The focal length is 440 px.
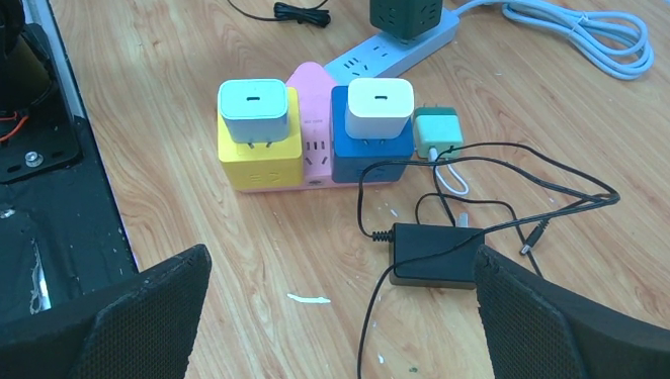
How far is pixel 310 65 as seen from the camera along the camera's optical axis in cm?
40.9

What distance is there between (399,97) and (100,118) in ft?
1.018

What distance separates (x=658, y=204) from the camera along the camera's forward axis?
39.6 cm

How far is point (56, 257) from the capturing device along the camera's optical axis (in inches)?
14.12

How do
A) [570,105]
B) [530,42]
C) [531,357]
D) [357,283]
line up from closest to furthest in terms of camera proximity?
[531,357] → [357,283] → [570,105] → [530,42]

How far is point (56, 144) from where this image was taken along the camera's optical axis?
40.8 cm

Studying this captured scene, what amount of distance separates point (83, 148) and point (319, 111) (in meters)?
0.223

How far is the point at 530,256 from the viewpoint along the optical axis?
365 mm

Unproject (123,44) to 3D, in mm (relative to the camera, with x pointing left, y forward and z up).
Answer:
(230, 490, 158)

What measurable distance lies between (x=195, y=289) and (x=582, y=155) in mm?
415

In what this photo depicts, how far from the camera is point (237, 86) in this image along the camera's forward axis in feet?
0.914

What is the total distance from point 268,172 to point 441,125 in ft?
0.565

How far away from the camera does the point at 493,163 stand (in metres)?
0.417

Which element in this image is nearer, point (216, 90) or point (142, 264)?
point (142, 264)

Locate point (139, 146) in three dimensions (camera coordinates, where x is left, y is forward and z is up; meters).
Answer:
(0.184, 0.420, 0.041)

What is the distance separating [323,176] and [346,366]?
0.153 meters

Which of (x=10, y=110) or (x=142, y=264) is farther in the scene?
(x=10, y=110)

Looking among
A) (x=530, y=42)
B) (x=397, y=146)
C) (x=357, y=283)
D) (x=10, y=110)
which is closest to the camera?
(x=397, y=146)

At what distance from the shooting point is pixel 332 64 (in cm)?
44.2

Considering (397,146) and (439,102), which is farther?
(439,102)

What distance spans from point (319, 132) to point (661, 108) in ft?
1.256

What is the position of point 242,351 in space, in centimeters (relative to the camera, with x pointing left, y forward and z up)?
(6.8, 32.4, -12.0)

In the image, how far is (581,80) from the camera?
0.478 m
